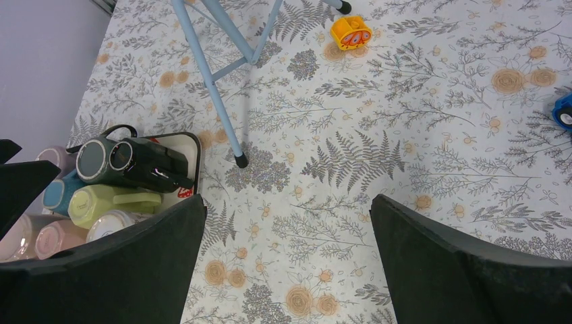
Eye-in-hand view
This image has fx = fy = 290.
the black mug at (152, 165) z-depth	0.46 m.
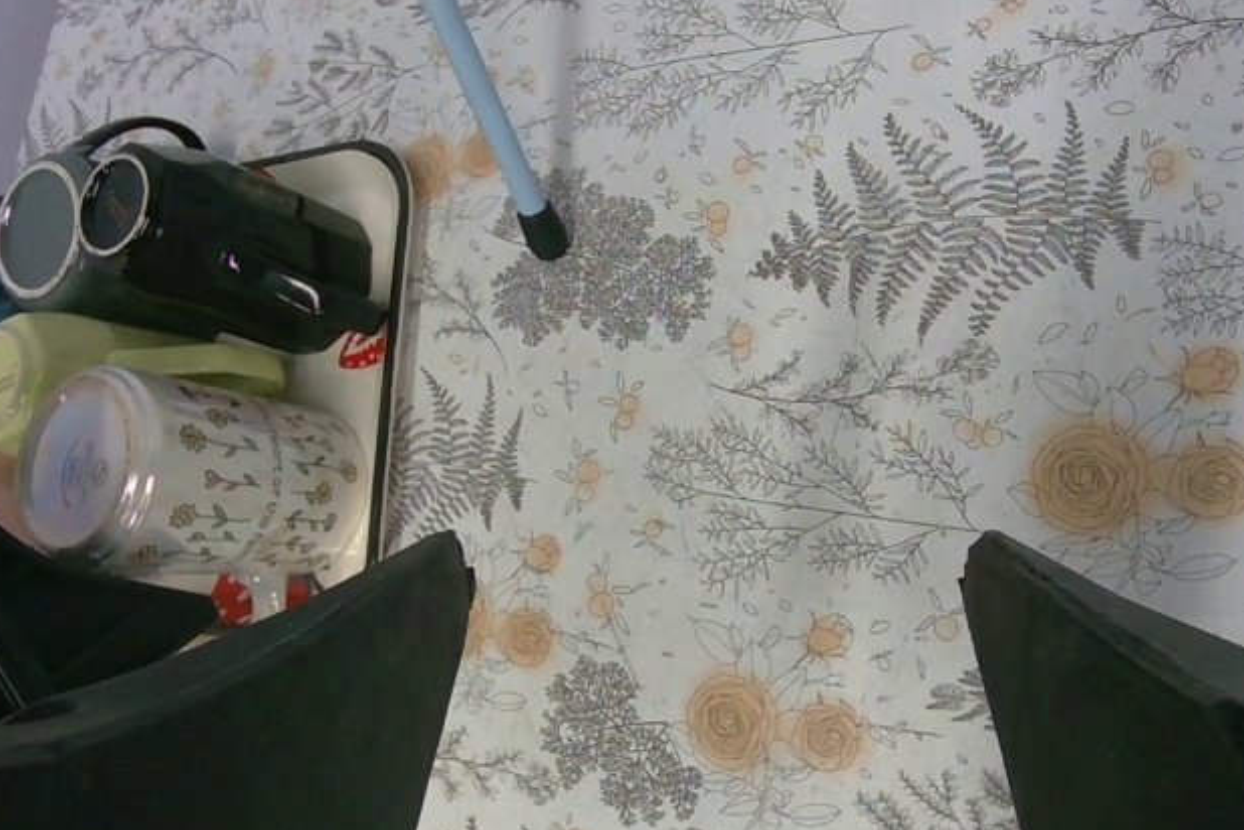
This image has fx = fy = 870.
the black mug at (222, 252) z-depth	0.39 m.
